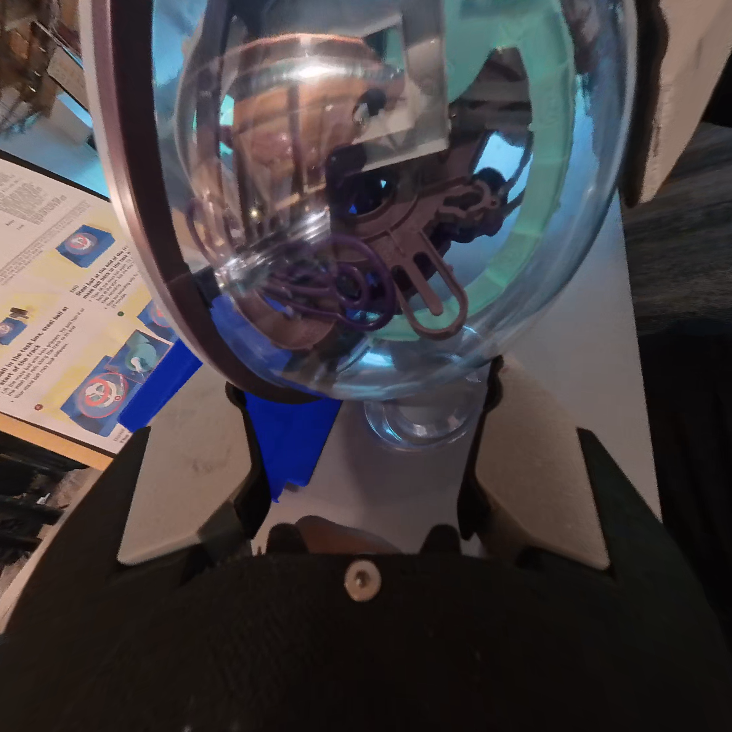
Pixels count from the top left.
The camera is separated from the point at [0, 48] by 378 centimetres.
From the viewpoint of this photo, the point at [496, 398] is 10 centimetres away.
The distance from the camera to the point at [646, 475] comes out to 15 centimetres.
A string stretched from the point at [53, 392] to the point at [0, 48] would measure 667 centimetres.
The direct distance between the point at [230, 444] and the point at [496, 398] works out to 8 centimetres.
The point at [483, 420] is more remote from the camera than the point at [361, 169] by 2 centimetres.
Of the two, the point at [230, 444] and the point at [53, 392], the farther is the point at [53, 392].
